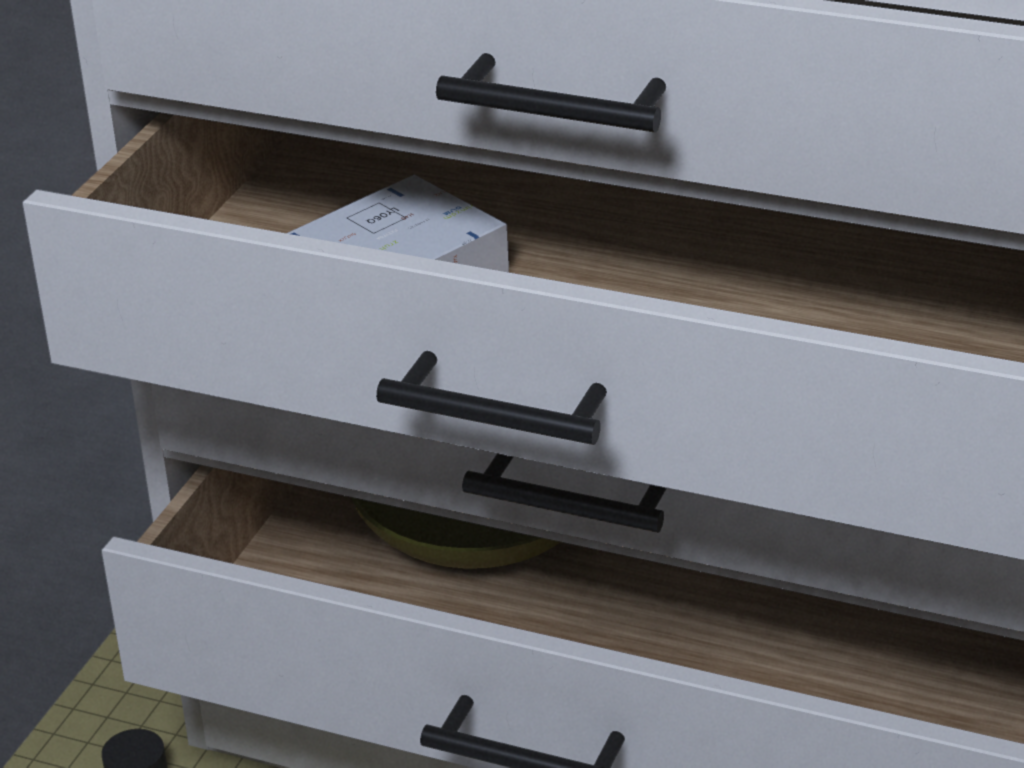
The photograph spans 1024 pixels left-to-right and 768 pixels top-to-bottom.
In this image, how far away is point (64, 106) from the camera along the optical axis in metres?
3.65

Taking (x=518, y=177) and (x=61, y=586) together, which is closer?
(x=518, y=177)

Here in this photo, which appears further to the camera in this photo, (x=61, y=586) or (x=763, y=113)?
(x=61, y=586)

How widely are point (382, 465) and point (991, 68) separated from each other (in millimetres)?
402

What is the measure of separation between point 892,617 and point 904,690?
6.0cm

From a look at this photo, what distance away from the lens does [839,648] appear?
4.252ft

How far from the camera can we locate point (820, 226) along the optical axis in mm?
1242

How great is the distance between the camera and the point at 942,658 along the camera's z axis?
128.6 cm

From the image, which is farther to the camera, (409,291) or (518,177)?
(518,177)

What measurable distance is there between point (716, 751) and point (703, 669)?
128 mm

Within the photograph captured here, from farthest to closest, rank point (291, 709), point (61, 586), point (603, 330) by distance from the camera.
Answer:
point (61, 586) → point (291, 709) → point (603, 330)

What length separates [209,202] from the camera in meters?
1.27

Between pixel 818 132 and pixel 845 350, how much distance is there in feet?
0.34

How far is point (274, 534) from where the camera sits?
55.11 inches

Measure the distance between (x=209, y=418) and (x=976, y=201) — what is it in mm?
442

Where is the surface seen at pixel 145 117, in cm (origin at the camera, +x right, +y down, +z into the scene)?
(-18.7, -13.6, 122.5)

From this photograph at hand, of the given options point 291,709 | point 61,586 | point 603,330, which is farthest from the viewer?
point 61,586

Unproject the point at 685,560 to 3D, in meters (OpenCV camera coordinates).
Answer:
(0.087, 0.089, 1.210)

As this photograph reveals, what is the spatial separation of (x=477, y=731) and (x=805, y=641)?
0.653ft

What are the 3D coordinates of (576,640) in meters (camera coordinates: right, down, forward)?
(0.035, 0.140, 1.311)

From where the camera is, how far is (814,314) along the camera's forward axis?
117.3cm

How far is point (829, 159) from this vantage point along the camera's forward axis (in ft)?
3.41

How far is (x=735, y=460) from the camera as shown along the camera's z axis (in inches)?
41.01
